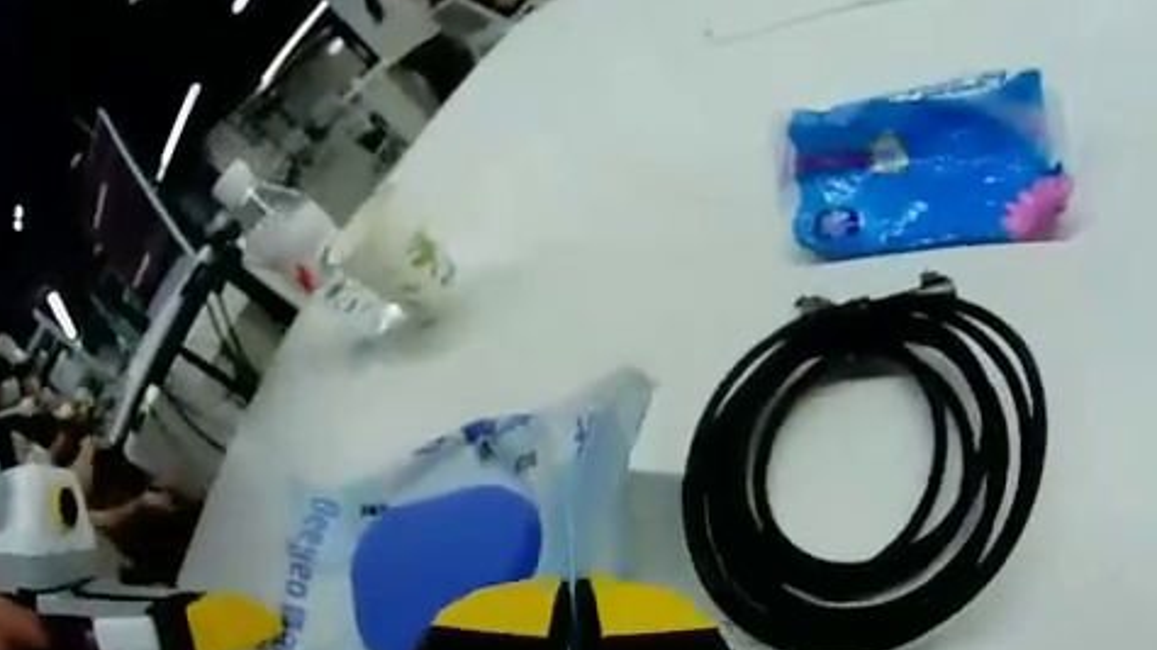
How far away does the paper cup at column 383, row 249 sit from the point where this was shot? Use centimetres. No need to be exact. Estimated at 30 centimetres.
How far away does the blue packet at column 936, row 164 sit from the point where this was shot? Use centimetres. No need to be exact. Estimated at 17 centimetres.
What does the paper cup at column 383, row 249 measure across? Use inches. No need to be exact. Around 2 inches, I'd say.
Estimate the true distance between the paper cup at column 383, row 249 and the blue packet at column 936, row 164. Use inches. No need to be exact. They're about 12 inches apart.
